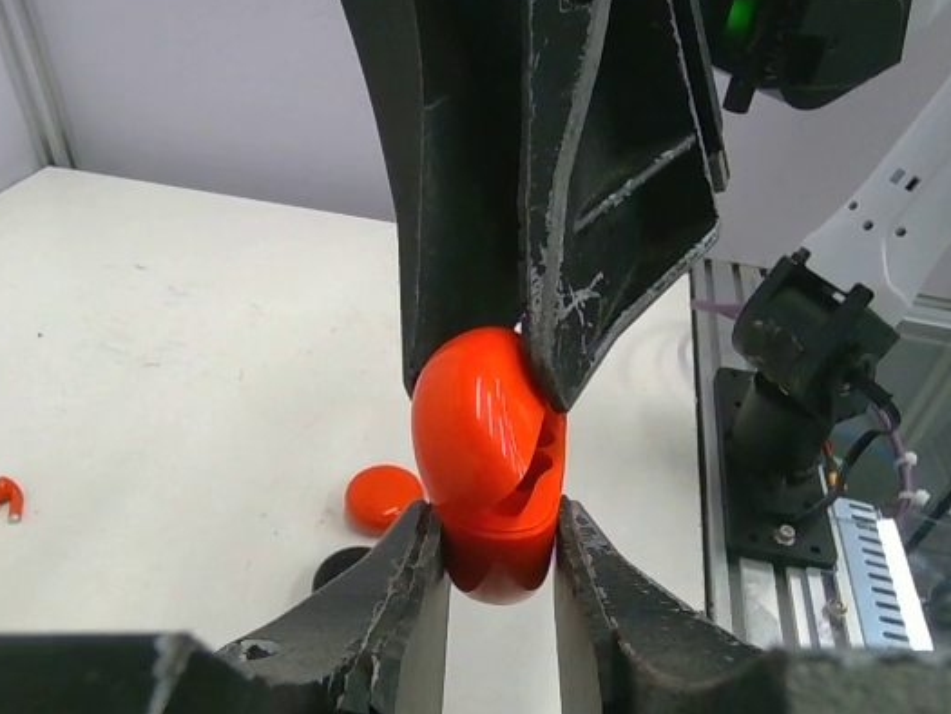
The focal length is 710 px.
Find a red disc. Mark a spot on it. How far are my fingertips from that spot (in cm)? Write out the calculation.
Where the fingertips would meet: pixel (502, 519), depth ≈ 14.9 cm
Red disc: pixel (383, 490), depth ≈ 43.7 cm
Forward = object depth − fingertip depth = 43.7 − 14.9 = 28.8 cm
Right of the fingertips ≈ -7.3 cm
Down from the fingertips ≈ 1.7 cm
Distance = √(forward² + right² + down²) = √(28.8² + (-7.3)² + 1.7²) = 29.8 cm
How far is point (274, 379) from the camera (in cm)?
53.6
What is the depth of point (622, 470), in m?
0.500
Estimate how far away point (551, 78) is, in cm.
13.4
